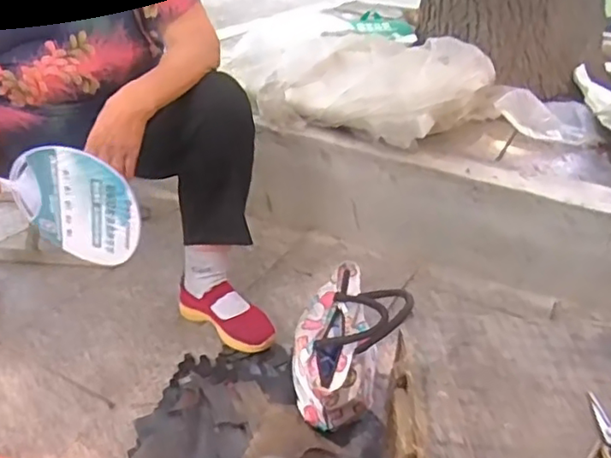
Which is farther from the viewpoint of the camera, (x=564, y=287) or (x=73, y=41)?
(x=564, y=287)

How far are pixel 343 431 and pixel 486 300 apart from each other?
0.410 meters

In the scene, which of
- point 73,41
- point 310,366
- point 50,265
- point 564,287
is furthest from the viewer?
point 50,265

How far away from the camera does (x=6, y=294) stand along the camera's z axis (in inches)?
48.24

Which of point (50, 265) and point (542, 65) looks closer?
point (50, 265)

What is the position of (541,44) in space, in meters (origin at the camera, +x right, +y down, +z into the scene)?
(0.613, -0.481, 1.582)

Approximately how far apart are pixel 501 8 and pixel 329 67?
551 millimetres

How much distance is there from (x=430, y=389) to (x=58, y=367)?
668mm

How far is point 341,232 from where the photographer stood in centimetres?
140.6

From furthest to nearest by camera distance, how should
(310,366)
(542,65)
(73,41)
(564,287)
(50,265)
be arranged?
(542,65), (50,265), (564,287), (73,41), (310,366)

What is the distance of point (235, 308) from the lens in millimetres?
1126

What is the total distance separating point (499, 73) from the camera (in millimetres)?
1643

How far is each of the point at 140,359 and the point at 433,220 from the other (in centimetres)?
64.4

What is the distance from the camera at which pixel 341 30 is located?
60.95 inches

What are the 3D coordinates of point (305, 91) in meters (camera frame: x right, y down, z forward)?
(0.001, -0.309, 1.364)

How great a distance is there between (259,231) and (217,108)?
538 millimetres

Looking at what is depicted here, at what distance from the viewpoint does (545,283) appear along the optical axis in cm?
120.2

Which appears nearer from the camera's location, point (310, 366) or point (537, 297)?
point (310, 366)

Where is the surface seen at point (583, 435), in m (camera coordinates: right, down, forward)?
(0.324, 0.241, 0.711)

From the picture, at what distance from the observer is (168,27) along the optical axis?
1038 millimetres

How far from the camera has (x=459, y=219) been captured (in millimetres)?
1241

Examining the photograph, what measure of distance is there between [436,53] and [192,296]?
28.33 inches

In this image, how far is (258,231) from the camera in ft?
4.974
